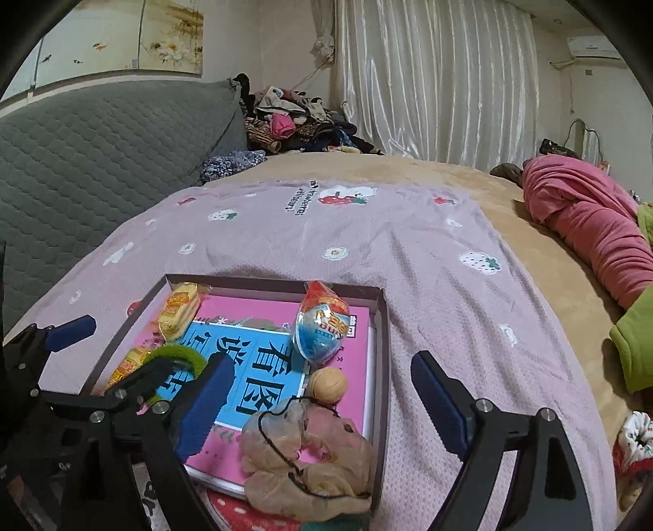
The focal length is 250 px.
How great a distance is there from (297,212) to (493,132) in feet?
8.458

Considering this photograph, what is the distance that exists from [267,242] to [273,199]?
9.08 inches

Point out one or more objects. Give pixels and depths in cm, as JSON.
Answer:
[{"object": "tan bedspread", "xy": [469, 179], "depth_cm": 89.4}]

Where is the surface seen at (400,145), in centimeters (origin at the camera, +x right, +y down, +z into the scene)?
(69.6, -128.0, 196.5)

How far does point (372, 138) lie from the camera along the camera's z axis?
197.2 cm

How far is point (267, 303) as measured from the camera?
11.95 inches

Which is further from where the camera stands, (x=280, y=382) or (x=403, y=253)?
(x=403, y=253)

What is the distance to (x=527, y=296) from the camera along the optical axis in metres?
0.283

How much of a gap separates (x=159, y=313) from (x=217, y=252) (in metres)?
0.162

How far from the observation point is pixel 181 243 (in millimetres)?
434

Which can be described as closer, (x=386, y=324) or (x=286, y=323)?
(x=386, y=324)

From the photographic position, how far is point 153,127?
675 mm

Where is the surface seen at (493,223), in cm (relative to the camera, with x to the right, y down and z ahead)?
(41.7, -15.3, 50.2)

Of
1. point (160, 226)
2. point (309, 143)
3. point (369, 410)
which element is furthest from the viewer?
point (309, 143)

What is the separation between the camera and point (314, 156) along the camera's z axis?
1236mm

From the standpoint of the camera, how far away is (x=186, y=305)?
27.2cm

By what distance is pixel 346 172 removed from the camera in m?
0.885

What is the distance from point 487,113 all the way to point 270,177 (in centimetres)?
236.9
